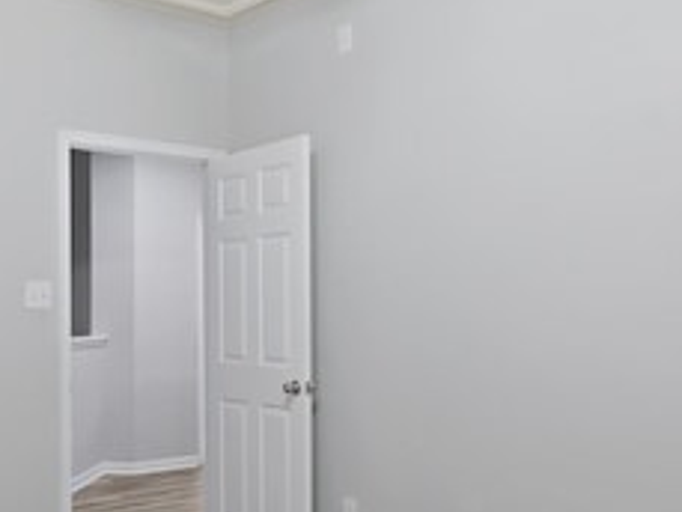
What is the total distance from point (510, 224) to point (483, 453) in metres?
0.89

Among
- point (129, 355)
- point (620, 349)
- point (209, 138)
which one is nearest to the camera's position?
point (620, 349)

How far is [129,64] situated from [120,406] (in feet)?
10.8

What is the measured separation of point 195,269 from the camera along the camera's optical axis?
23.7ft

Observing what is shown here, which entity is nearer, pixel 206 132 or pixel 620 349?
pixel 620 349

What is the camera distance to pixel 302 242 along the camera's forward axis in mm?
4104

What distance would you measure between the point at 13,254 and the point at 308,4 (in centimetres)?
179

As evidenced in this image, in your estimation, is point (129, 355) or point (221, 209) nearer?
point (221, 209)

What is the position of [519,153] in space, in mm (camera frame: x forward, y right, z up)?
(3466, 657, 379)

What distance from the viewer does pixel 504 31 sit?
353 centimetres

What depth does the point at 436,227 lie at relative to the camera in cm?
374

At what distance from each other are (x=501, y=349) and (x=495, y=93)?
977mm

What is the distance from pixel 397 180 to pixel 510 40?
74 centimetres

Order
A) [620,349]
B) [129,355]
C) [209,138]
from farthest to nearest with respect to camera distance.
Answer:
[129,355] > [209,138] > [620,349]

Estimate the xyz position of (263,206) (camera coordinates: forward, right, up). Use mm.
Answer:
(4305, -377, 229)

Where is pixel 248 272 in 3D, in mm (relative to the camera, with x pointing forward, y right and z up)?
(4374, -456, -83)

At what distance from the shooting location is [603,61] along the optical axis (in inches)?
127

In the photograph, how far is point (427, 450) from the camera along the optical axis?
373cm

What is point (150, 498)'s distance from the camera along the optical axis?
19.4 ft

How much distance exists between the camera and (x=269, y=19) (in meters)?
4.53

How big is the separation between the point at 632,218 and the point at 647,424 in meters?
0.68

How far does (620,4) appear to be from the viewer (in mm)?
3184

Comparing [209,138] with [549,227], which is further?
[209,138]
